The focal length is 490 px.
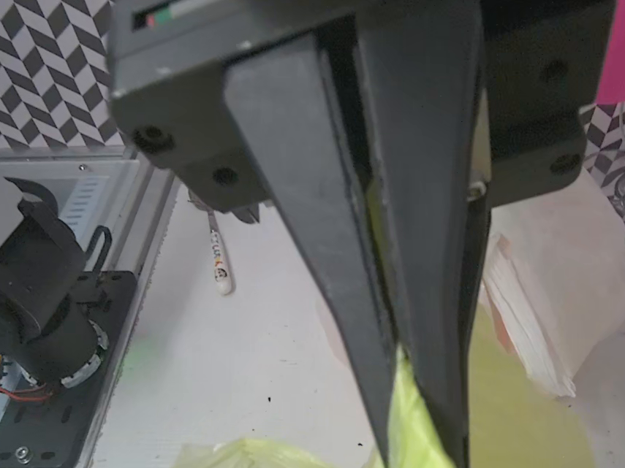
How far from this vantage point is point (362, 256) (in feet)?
0.285

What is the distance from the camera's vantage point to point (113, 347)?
455mm

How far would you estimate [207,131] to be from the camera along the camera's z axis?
0.112 m

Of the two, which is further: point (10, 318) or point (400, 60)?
point (10, 318)

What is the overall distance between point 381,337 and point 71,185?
65.1cm

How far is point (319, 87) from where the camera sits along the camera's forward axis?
3.64 inches

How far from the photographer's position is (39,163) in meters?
0.688

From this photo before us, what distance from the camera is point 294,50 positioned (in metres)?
0.095

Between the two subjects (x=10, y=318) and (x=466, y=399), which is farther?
(x=10, y=318)

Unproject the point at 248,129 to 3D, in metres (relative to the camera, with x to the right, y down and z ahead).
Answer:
(-0.011, -0.017, 0.095)

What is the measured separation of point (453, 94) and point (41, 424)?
43.4 centimetres

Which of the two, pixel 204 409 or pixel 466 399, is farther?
pixel 204 409

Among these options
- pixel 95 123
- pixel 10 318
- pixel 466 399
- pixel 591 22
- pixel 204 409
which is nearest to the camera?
pixel 466 399

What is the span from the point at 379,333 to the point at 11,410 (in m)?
0.438

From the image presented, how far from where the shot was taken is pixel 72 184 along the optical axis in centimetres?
65.1

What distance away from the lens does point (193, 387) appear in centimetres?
42.9

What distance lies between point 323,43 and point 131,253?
1.627 ft

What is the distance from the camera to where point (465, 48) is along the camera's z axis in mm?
88

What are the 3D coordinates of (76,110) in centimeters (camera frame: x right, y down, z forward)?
(-29.1, -13.6, 66.0)

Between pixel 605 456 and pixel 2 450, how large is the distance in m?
0.484

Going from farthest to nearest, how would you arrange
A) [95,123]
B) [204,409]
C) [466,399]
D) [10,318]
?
[95,123]
[204,409]
[10,318]
[466,399]

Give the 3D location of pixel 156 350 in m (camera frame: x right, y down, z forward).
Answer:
(-0.145, 0.106, 0.461)

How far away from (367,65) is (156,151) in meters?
0.053
